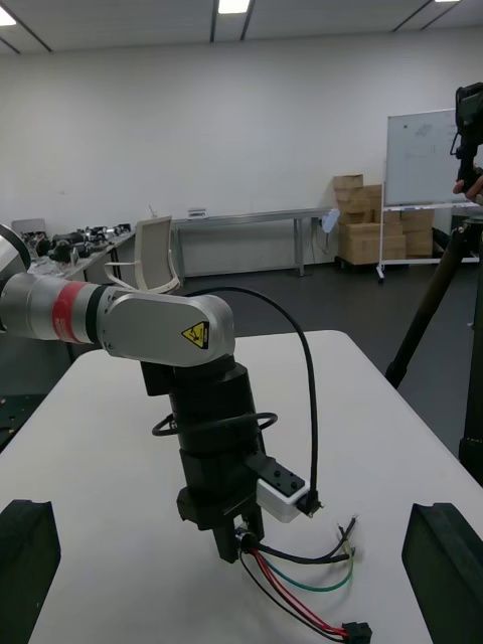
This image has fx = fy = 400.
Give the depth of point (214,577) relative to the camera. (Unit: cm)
41.7 cm.
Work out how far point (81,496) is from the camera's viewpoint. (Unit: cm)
55.1 cm.
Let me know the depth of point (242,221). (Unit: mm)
4493 mm.
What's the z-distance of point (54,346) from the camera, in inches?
128.9 in.
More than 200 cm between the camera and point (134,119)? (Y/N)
Y.
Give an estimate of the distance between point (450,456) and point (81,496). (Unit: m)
0.536 m.
